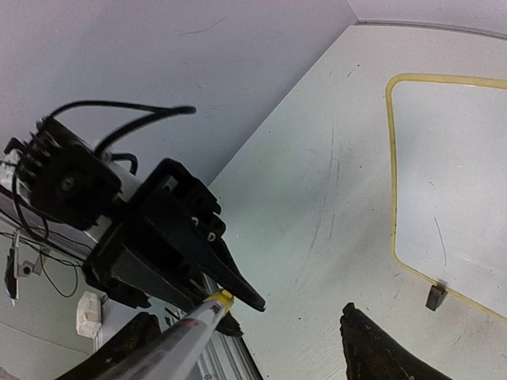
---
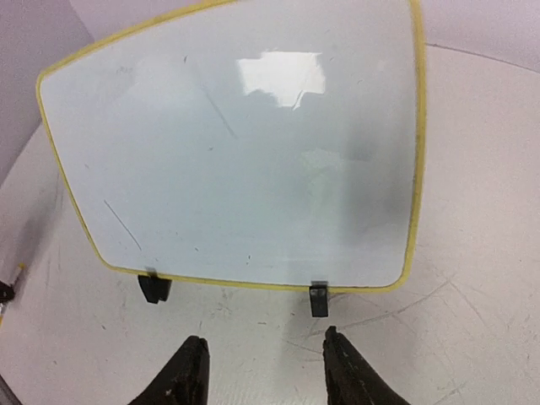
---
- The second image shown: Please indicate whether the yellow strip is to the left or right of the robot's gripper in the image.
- Left
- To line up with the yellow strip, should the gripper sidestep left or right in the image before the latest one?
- Right
